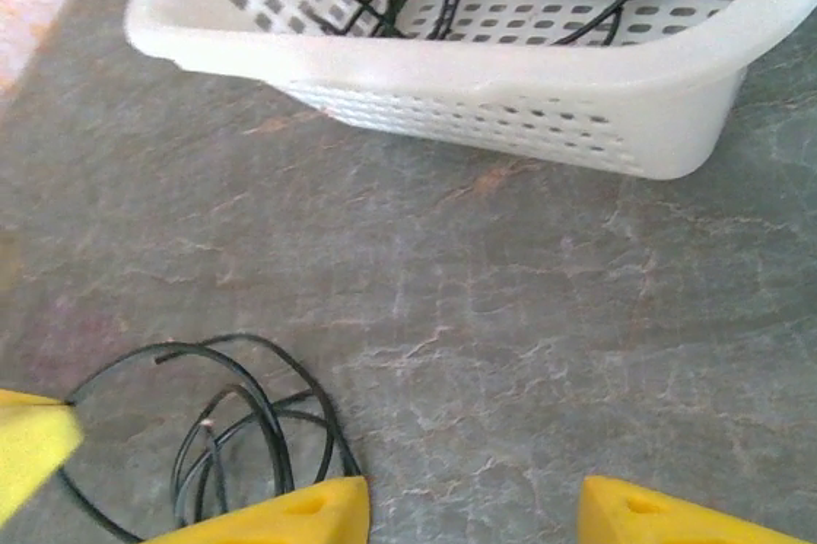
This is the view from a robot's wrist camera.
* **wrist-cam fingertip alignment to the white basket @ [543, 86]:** Right 0.6 in; up 2.3 in
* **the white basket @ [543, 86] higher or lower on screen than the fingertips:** Higher
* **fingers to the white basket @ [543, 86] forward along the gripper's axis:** 2.6 in
